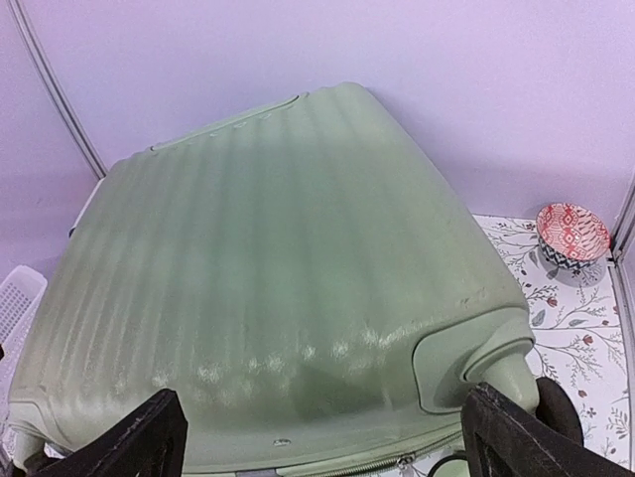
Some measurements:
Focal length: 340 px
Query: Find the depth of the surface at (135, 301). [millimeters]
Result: about 204 mm
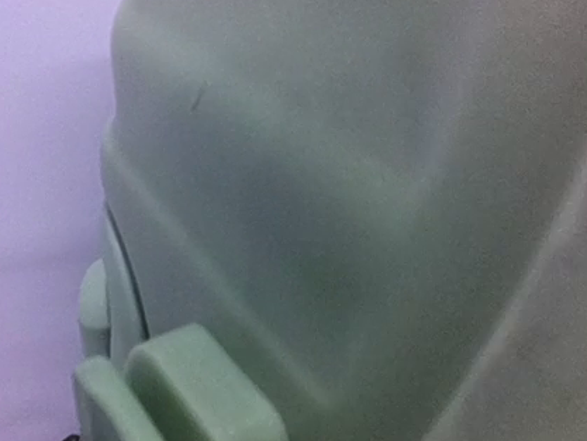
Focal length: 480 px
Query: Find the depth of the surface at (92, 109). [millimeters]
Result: about 212 mm
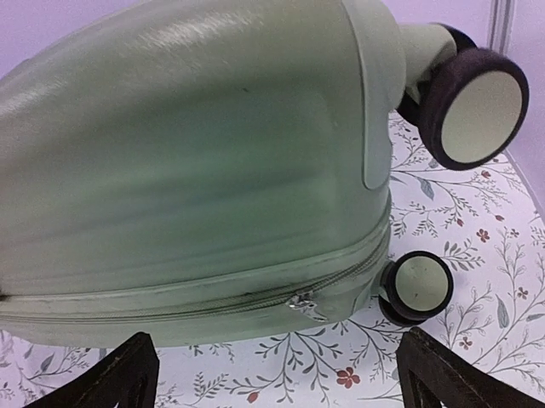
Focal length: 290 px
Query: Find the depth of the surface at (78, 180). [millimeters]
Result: about 87 mm
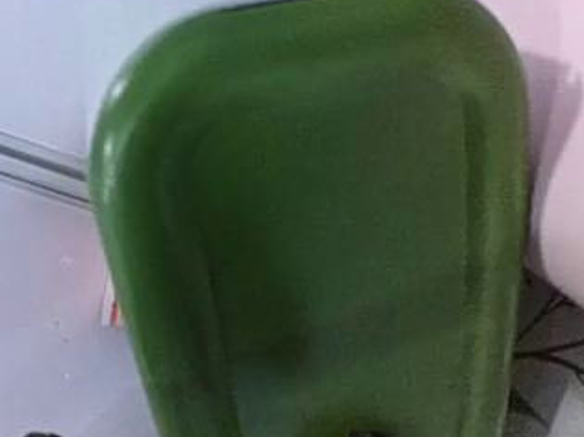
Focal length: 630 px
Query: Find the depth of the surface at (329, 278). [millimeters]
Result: about 99 mm
